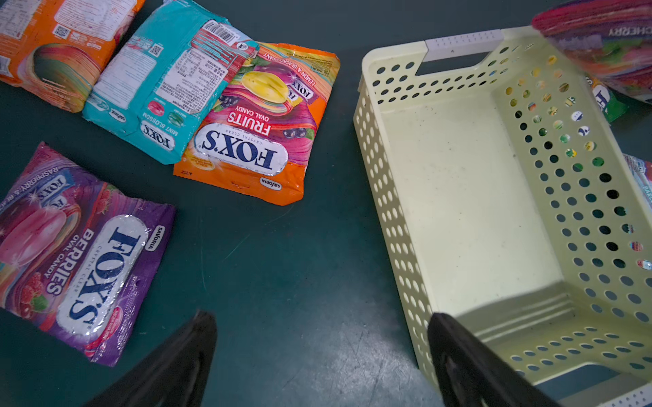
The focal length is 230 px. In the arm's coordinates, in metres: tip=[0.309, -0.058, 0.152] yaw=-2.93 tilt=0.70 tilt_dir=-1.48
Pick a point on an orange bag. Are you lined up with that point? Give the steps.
Orange bag: at (250, 146)
Where the gripper would land if lowered vertically: (309, 283)
Offset right in the picture ≈ -0.062 m
Offset up in the picture ≈ 0.129 m
Picture right, in the arm's axes = (cos(yaw), sin(yaw)) = (cos(-2.93), sin(-2.93)) = (-0.978, -0.210)
Picture up, in the arm's axes = (-sin(yaw), cos(yaw)) = (0.210, -0.978)
Move = offset right * picture right + offset up * picture up = -0.062 * (-0.978, -0.210) + 0.129 * (0.210, -0.978) = (0.088, -0.113) m
New position = tip + move = (0.309, -0.058) + (0.088, -0.113) = (0.397, -0.171) m
Length of the move = sqrt(0.088^2 + (-0.113)^2) = 0.143 m
Lined up (within 0.02 m)? 0.143 >= 0.02, so no
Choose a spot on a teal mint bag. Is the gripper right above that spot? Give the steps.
Teal mint bag: at (161, 83)
Where the gripper would land if lowered vertically: (309, 283)
Offset right in the picture ≈ -0.153 m
Offset up in the picture ≈ 0.187 m
Picture right, in the arm's axes = (cos(yaw), sin(yaw)) = (cos(-2.93), sin(-2.93)) = (-0.978, -0.210)
Picture up, in the arm's axes = (-sin(yaw), cos(yaw)) = (0.210, -0.978)
Move = offset right * picture right + offset up * picture up = -0.153 * (-0.978, -0.210) + 0.187 * (0.210, -0.978) = (0.189, -0.151) m
New position = tip + move = (0.309, -0.058) + (0.189, -0.151) = (0.498, -0.209) m
Length of the move = sqrt(0.189^2 + (-0.151)^2) = 0.242 m
Lined up (within 0.02 m)? 0.242 >= 0.02, so no
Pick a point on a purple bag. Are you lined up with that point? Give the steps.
Purple bag: at (85, 238)
Where the gripper would land if lowered vertically: (309, 283)
Offset right in the picture ≈ -0.195 m
Offset up in the picture ≈ 0.042 m
Picture right, in the arm's axes = (cos(yaw), sin(yaw)) = (cos(-2.93), sin(-2.93)) = (-0.978, -0.210)
Picture up, in the arm's axes = (-sin(yaw), cos(yaw)) = (0.210, -0.978)
Move = offset right * picture right + offset up * picture up = -0.195 * (-0.978, -0.210) + 0.042 * (0.210, -0.978) = (0.200, 0.000) m
New position = tip + move = (0.309, -0.058) + (0.200, 0.000) = (0.509, -0.058) m
Length of the move = sqrt(0.200^2 + 0.000^2) = 0.200 m
Lined up (within 0.02 m)? 0.200 >= 0.02, so no
